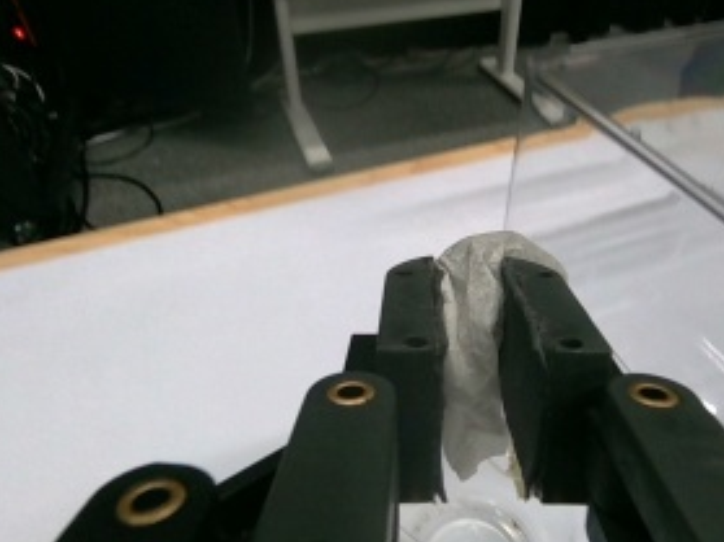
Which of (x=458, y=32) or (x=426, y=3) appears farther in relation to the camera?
(x=458, y=32)

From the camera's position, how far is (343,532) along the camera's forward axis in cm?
5.0

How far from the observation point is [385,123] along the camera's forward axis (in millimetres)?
1667

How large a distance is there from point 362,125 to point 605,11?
106.5cm

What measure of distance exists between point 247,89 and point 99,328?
1380mm

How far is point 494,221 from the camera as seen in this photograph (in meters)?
0.34

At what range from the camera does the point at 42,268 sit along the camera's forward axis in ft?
1.08

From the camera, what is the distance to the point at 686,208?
6.87 inches

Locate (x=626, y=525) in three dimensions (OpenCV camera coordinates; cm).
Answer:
(3.2, 3.1, 6.5)

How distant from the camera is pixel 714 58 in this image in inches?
10.83

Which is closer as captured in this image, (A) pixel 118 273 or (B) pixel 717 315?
(B) pixel 717 315

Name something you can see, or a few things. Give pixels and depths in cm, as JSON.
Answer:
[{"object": "box wall", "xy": [694, 224], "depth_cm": 17.3}]

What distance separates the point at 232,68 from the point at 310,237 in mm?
1326

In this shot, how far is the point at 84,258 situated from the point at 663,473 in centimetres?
33.9

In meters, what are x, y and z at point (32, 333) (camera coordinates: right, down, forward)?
(-0.163, 0.031, 0.295)

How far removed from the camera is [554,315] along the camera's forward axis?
0.08 m

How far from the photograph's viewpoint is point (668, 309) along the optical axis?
0.646 feet
